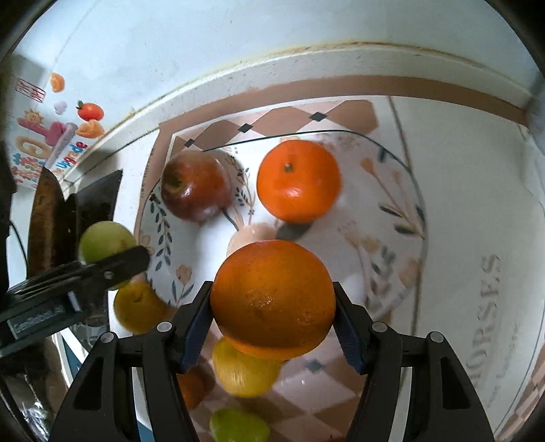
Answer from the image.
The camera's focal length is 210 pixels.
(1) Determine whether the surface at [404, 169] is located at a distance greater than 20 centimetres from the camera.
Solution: No
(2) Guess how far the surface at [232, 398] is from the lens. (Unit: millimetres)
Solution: 171 millimetres
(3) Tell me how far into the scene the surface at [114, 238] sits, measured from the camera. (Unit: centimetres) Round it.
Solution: 12 centimetres
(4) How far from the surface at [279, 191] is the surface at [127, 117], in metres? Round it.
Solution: 0.33 metres
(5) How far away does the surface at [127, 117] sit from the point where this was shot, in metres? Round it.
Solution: 0.26 metres
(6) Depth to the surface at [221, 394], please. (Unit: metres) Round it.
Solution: 0.18 metres
